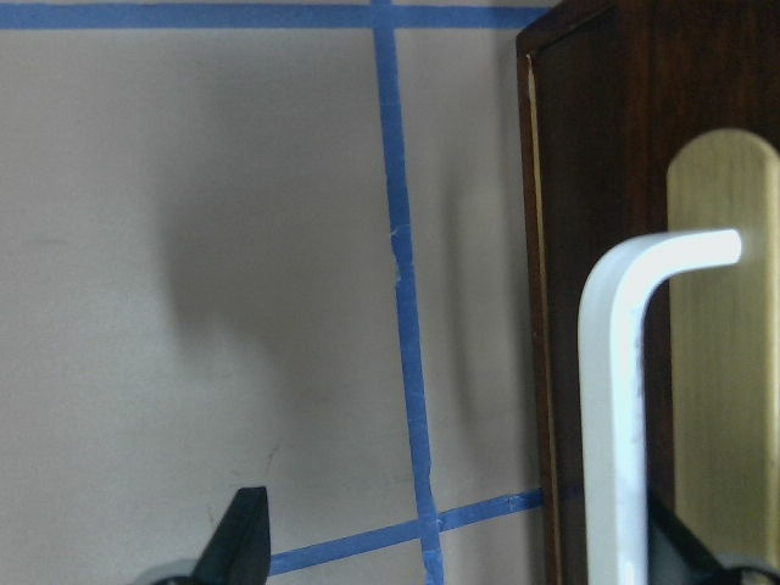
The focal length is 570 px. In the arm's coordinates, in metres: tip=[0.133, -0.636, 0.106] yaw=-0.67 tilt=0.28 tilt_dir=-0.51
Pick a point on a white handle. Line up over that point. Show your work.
White handle: at (623, 404)
Where the gripper would land: (357, 403)
Offset right in the picture ≈ 0.036 m
Offset up in the picture ≈ 0.031 m
Picture right, in the arm's axes = (cos(yaw), sin(yaw)) = (cos(-0.67), sin(-0.67)) = (0.784, -0.621)
Picture up, in the arm's axes = (-sin(yaw), cos(yaw)) = (0.621, 0.784)
Move = offset right · picture right + offset up · picture up = 0.036 · (0.784, -0.621) + 0.031 · (0.621, 0.784) = (0.047, 0.002) m
Goal = tip + move = (0.133, -0.636) + (0.047, 0.002) = (0.180, -0.634) m
Length of the move = √(0.047² + 0.002²) = 0.047 m
Lined up already (within 0.02 m)? 0.047 ≥ 0.02, so no
